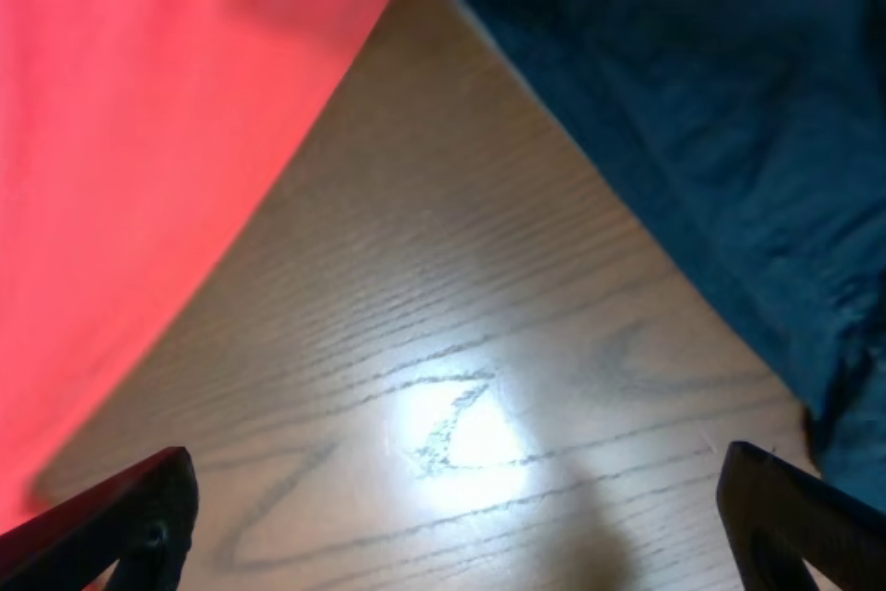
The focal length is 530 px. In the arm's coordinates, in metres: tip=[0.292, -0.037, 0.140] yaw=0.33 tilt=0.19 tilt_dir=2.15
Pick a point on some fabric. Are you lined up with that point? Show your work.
Fabric: pixel (127, 107)
Going straight down, the gripper lands at: (471, 288)
Error right in the picture ≈ -0.149 m
Error up in the picture ≈ 0.080 m
Picture right, in the arm's axes = (cos(yaw), sin(yaw)) = (cos(0.33), sin(0.33)) = (0.946, 0.324)
Picture up, in the arm's axes = (-sin(yaw), cos(yaw)) = (-0.324, 0.946)
Move = error right · picture right + error up · picture up = -0.149 · (0.946, 0.324) + 0.080 · (-0.324, 0.946) = (-0.167, 0.027) m
Target = tip + move = (0.292, -0.037) + (-0.167, 0.027) = (0.125, -0.010) m
Distance to move = √((-0.167)² + 0.027²) = 0.169 m
Lined up (within 0.02 m)? 0.169 ≥ 0.02, so no
